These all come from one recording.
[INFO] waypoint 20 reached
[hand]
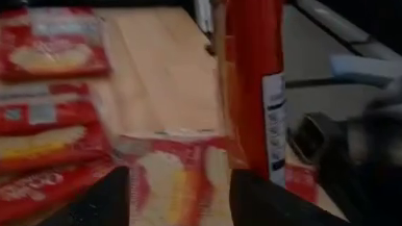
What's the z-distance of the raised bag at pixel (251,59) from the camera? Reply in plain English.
10.0 centimeters.
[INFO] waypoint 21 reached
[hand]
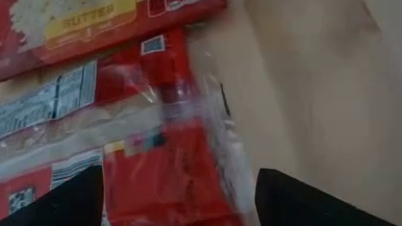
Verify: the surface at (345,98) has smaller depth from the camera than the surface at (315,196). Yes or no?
No
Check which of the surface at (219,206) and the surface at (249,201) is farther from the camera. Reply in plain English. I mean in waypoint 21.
The surface at (249,201) is further away.
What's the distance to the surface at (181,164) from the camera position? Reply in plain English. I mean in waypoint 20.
Close to 36.3 centimeters.
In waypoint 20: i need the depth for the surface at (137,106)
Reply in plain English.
Looks like 44.6 centimeters.
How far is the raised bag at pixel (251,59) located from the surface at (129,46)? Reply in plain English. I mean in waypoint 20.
Roughly 49.4 centimeters in a straight line.
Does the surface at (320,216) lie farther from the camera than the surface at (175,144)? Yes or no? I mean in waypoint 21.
No
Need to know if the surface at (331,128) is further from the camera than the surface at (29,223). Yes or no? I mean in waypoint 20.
Yes
